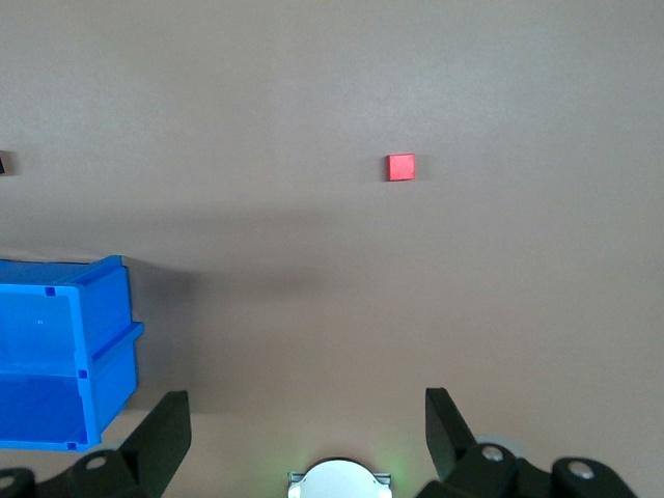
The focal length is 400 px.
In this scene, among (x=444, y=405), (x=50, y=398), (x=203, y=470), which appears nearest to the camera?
(x=444, y=405)

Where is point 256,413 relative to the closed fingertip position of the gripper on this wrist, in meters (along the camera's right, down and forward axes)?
(-0.127, 0.229, 0.546)

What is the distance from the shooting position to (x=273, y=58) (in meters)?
0.564

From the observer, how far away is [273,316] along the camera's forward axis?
0.662 m

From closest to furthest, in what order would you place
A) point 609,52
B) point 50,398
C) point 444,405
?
point 444,405, point 609,52, point 50,398

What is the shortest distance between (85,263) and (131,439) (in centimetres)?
64.5

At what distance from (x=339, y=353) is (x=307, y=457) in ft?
0.721

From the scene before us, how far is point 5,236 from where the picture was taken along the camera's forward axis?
0.650m

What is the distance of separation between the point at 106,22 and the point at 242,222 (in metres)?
0.338

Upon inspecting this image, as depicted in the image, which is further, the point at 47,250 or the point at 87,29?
the point at 47,250

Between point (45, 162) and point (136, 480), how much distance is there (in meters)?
0.679

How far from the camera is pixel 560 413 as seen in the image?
2.233 ft

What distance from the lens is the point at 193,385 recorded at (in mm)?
703

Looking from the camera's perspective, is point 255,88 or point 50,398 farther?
point 50,398

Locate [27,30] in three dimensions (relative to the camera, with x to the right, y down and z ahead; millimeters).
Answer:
(-439, -315, 570)

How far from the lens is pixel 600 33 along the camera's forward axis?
536 mm

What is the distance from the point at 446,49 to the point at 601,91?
8.81 inches

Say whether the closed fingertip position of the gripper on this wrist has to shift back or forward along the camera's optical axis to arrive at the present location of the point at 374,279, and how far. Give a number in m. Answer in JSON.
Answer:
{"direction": "forward", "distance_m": 0.474}

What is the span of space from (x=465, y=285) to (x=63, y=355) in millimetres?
695

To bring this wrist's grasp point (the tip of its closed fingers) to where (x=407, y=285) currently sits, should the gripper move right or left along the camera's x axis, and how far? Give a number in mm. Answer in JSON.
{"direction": "right", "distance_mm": 126}

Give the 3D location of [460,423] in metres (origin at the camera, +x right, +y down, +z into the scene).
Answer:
(0.038, 0.052, 0.120)

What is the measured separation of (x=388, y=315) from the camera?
65.2 centimetres

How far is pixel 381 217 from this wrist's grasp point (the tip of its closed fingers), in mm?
470

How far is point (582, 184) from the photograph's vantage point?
586 millimetres

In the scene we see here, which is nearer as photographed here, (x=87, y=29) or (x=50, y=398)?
(x=87, y=29)

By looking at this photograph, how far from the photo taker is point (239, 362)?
0.687m

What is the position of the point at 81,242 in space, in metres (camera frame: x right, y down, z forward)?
(-0.411, -0.014, 0.646)
